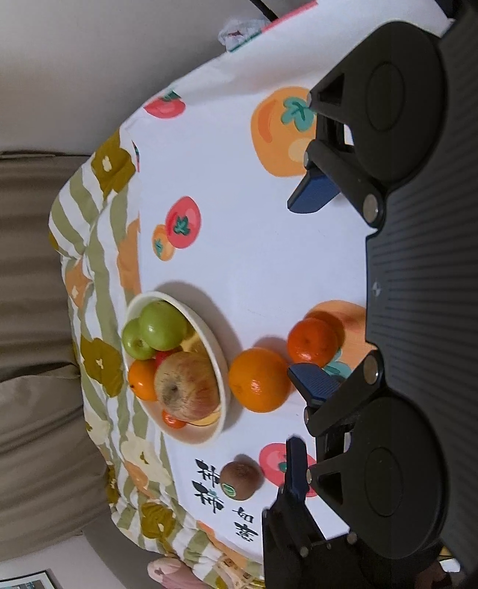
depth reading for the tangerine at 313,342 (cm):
19.2
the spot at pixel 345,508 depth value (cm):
5.4
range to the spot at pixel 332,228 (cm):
19.8
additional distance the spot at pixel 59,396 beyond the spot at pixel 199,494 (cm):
67.8
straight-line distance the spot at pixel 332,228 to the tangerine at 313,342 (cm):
8.9
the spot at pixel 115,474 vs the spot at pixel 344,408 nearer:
spot at pixel 344,408
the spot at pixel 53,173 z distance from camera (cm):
108.7
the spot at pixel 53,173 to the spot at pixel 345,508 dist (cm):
152.7
